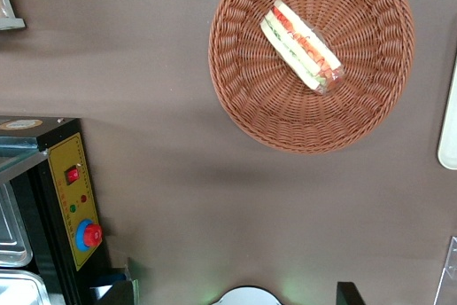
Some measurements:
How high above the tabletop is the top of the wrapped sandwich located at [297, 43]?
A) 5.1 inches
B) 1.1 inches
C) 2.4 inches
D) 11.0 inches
A) 5.1 inches

